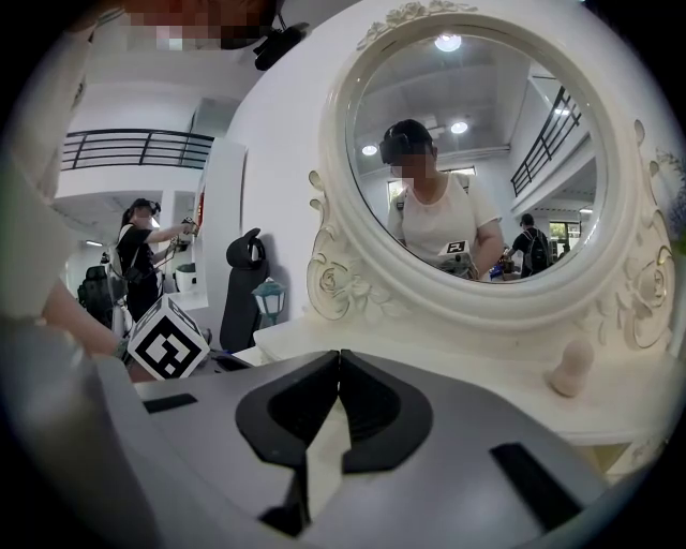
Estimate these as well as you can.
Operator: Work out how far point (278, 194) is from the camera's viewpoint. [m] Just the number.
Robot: 0.630
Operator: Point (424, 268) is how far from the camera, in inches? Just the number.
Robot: 7.7
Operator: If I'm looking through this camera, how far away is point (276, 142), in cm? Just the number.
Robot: 64.9
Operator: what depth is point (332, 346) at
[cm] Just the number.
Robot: 24.4
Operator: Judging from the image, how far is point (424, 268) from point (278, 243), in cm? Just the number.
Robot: 58.9
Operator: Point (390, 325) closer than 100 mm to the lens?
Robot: no
